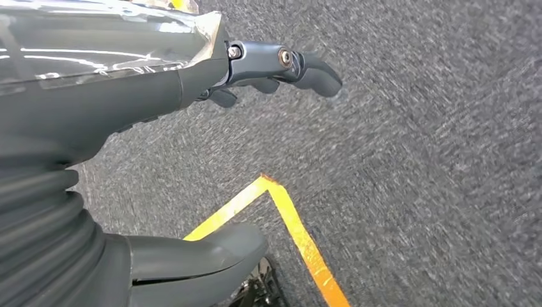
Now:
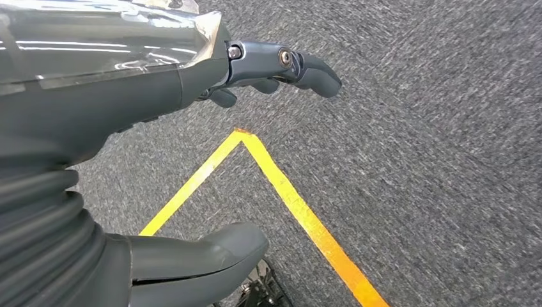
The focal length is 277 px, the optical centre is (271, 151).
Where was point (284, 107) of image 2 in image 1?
[318, 162]
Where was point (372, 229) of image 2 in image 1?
out of view
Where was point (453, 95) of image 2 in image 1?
[517, 189]
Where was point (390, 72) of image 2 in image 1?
[445, 147]
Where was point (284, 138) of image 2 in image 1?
[316, 197]
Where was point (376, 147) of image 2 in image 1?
[419, 230]
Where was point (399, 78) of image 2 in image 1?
[454, 155]
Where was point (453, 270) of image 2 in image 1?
out of view
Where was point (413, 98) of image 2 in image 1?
[468, 183]
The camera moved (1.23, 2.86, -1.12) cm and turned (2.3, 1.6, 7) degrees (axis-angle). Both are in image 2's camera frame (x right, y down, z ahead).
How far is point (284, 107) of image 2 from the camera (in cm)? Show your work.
In image 1: (318, 162)
Lens distortion: small
With the camera's turn undone = (318, 162) rotated by (-2.3, -1.6, -7) degrees = (312, 168)
Shift in y = 168 - 107 = 61 px
Pixels from centre = 168 - 151 = 17 px
Depth = (focal length × move down - pixels from centre × move ahead) / shift = (277 × 2.86 - 17 × (-1.12)) / 61 = (792.22 - (-19.04)) / 61 = 811.26 / 61 = 13.3 cm
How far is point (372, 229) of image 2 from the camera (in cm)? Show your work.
In image 1: out of view, so can't triangulate
Depth by eye ≈ 10.8 cm
